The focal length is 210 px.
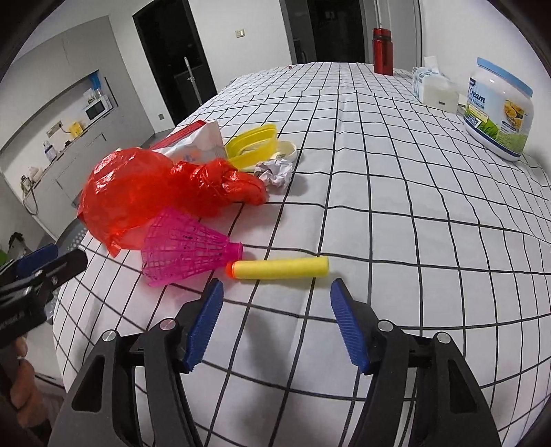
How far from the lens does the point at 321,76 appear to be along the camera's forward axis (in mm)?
496

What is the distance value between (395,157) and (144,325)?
0.30m

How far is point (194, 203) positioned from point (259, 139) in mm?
135

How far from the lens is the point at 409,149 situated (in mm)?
212

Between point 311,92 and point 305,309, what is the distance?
446 millimetres

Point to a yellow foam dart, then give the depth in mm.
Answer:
(279, 268), 135 mm

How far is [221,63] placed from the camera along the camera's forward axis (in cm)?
165.7

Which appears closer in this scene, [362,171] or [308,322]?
[308,322]

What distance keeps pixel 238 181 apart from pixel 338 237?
89 mm

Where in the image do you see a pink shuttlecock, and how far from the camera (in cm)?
[183,254], 13.4 cm

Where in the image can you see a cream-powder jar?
(499,110)

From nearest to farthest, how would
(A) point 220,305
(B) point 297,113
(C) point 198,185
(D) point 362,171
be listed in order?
(A) point 220,305, (C) point 198,185, (D) point 362,171, (B) point 297,113

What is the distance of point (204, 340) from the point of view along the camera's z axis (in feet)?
0.26

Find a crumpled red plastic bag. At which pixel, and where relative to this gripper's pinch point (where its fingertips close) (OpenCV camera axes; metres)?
(138,196), offset (-0.104, -0.065, 0.003)

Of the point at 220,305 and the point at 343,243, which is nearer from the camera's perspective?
the point at 220,305

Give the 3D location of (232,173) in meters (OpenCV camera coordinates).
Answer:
(-0.036, -0.050, 0.166)

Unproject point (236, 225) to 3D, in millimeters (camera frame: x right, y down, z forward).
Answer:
(-35, -8, 182)

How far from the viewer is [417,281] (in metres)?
0.12

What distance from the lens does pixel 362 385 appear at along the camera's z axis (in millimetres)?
91

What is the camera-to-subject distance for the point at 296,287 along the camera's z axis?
137 millimetres

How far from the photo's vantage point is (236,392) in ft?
0.33
